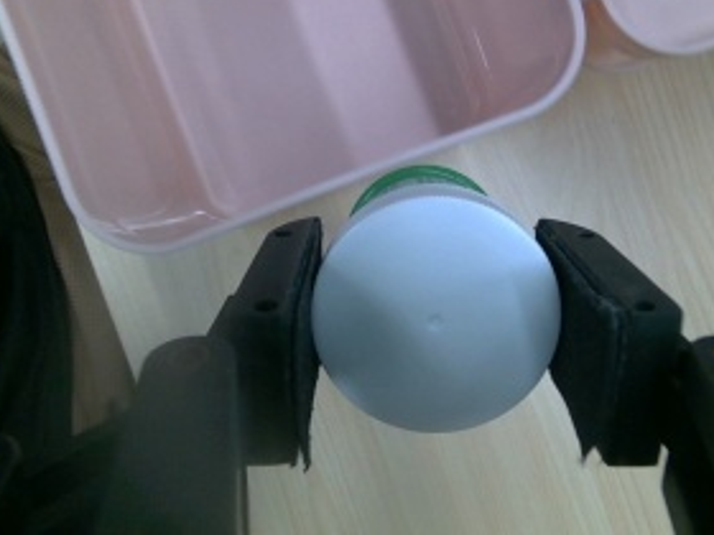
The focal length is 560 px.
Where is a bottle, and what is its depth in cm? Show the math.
Position in the image: (434, 306)
Endpoints: (344, 230), (526, 394)
Apparent span = sqrt((526 - 344)^2 + (394 - 230)^2) = 245 px
Actual span ≈ 3.9 cm
Depth = focal length * actual span / apparent span = 560 * 3.9 / 245 = 8.9 cm
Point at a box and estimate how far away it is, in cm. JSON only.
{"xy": [258, 64], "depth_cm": 28.3}
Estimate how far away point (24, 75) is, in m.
0.16
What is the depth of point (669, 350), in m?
0.07
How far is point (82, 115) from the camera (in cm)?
18.1
